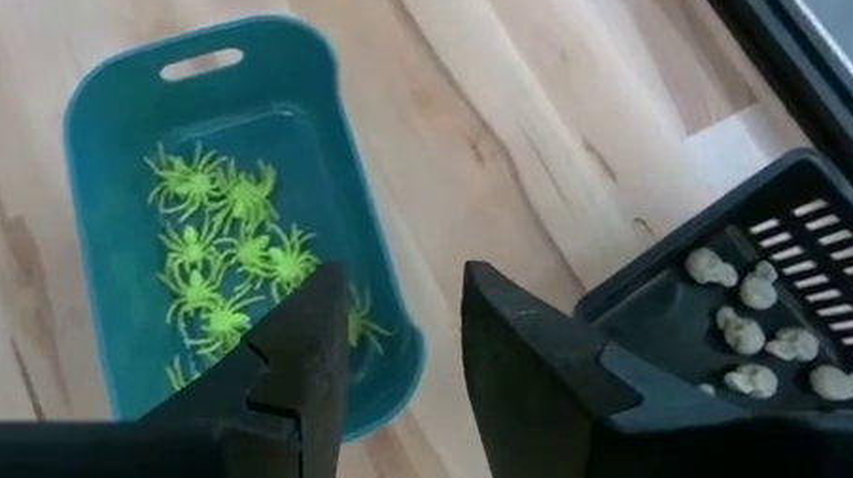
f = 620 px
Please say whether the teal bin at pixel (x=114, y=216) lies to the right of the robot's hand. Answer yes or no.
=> No.
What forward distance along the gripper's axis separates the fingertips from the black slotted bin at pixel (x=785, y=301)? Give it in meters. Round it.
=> About 0.13 m.
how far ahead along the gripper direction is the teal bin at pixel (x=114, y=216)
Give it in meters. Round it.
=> About 0.13 m.
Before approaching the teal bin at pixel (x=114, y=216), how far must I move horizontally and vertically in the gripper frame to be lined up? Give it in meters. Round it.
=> Left by 0.11 m, then down by 0.04 m.
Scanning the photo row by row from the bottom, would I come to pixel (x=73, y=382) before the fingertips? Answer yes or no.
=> Yes.
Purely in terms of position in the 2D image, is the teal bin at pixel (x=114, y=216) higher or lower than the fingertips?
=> Higher.
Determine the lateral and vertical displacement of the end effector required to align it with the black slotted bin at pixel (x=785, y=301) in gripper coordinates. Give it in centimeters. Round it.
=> Right by 17 cm, then down by 8 cm.
